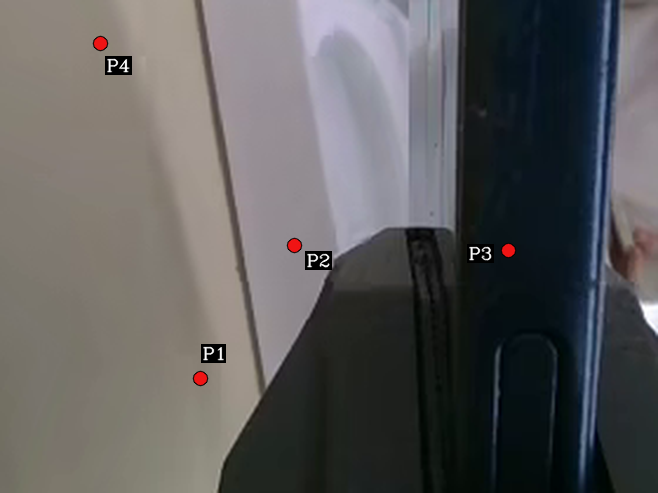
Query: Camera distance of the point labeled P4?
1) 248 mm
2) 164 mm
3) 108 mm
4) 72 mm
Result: 2
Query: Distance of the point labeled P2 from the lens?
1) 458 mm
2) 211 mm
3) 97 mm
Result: 2
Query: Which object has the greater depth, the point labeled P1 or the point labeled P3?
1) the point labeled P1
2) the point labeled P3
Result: 1
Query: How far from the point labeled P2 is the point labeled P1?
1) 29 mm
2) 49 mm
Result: 2
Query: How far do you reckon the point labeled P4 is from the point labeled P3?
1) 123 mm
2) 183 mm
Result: 1
